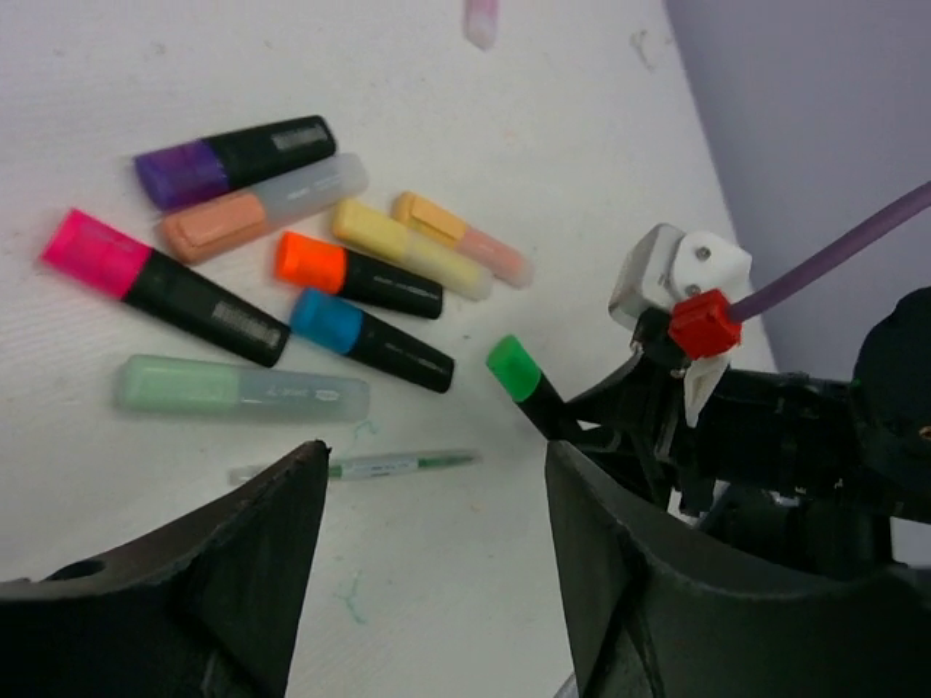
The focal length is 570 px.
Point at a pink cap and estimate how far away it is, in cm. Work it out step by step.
Pixel: (89, 250)
Opposite edges: (81, 281), (110, 227)
Span in the image = √((110 − 81)² + (281 − 227)²) = 61 px
Actual span ≈ 2.5 cm
Depth = focal length × actual span / span in the image = 570 × 2.5 / 61 = 23.4 cm
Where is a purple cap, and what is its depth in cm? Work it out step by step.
Pixel: (179, 175)
Opposite edges: (143, 186), (221, 165)
Span in the image = √((221 − 143)² + (186 − 165)²) = 81 px
Actual span ≈ 3.5 cm
Depth = focal length × actual span / span in the image = 570 × 3.5 / 81 = 24.6 cm
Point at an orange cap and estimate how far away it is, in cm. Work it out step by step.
Pixel: (306, 262)
Opposite edges: (277, 252), (344, 273)
Span in the image = √((344 − 277)² + (273 − 252)²) = 70 px
Actual span ≈ 3.5 cm
Depth = focal length × actual span / span in the image = 570 × 3.5 / 70 = 28.5 cm
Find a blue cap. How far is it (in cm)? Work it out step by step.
Pixel: (325, 319)
Opposite edges: (295, 307), (358, 334)
Span in the image = √((358 − 295)² + (334 − 307)²) = 69 px
Actual span ≈ 3.5 cm
Depth = focal length × actual span / span in the image = 570 × 3.5 / 69 = 28.9 cm
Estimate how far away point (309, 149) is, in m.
0.303
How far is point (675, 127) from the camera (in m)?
0.621
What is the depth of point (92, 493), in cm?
22.9
